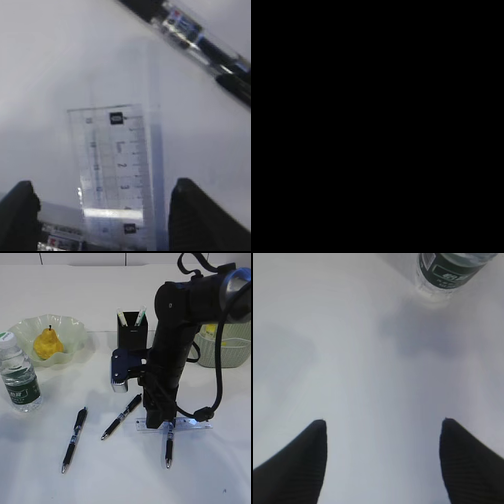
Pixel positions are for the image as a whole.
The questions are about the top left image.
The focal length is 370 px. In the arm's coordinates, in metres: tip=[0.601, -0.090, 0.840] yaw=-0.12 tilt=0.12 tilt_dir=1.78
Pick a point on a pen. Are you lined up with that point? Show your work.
Pen: pixel (50, 239)
Where the gripper would land: (101, 155)
Error right in the image ≈ -0.023 m
Error up in the image ≈ -0.043 m
Image right, in the arm's axes = (cos(yaw), sin(yaw)) = (cos(-0.12), sin(-0.12)) = (0.993, -0.120)
Image up, in the arm's axes = (-sin(yaw), cos(yaw)) = (0.120, 0.993)
Move = error right × image right + error up × image up = -0.023 × (0.993, -0.120) + (-0.043) × (0.120, 0.993) = (-0.028, -0.040) m
Goal = tip + move = (0.601, -0.090) + (-0.028, -0.040) = (0.573, -0.130) m
Length of the move = √((-0.028)² + (-0.040)²) = 0.049 m
Lined up (within 0.02 m)? 0.049 ≥ 0.02, so no
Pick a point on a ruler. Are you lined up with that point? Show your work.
Ruler: pixel (116, 195)
Where the gripper would land: (101, 155)
Error right in the image ≈ 0.005 m
Error up in the image ≈ -0.019 m
Image right, in the arm's axes = (cos(yaw), sin(yaw)) = (cos(-0.12), sin(-0.12)) = (0.993, -0.120)
Image up, in the arm's axes = (-sin(yaw), cos(yaw)) = (0.120, 0.993)
Move = error right × image right + error up × image up = 0.005 × (0.993, -0.120) + (-0.019) × (0.120, 0.993) = (0.003, -0.019) m
Goal = tip + move = (0.601, -0.090) + (0.003, -0.019) = (0.604, -0.109) m
Length of the move = √(0.003² + (-0.019)²) = 0.019 m
Lined up (within 0.02 m)? 0.019 < 0.02, so yes
